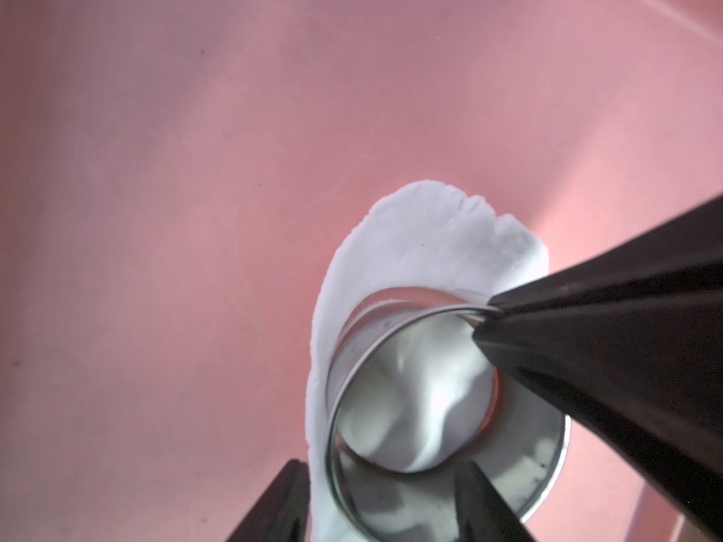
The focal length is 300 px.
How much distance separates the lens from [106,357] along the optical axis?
124 millimetres

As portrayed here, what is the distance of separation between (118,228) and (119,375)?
54mm

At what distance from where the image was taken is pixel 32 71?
112mm

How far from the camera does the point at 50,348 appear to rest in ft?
0.398

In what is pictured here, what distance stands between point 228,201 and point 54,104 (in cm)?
6.3

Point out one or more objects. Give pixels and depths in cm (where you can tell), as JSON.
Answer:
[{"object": "dough sheet", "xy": [422, 244]}, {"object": "dumpling wrapper", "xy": [417, 403], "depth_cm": 12.0}]

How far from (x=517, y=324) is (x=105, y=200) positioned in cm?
14.6

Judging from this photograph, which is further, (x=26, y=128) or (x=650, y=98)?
(x=650, y=98)

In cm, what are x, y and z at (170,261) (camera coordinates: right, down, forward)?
(-7.3, -0.3, 12.2)

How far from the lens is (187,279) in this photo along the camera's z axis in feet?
0.404

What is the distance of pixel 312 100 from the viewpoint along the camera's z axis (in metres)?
0.123

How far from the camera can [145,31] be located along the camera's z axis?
115 millimetres

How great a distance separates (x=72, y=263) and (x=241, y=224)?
0.062m

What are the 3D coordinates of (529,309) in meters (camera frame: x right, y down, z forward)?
(0.048, 0.010, 0.083)

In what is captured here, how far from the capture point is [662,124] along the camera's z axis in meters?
0.141

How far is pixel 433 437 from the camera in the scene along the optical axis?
0.391 feet
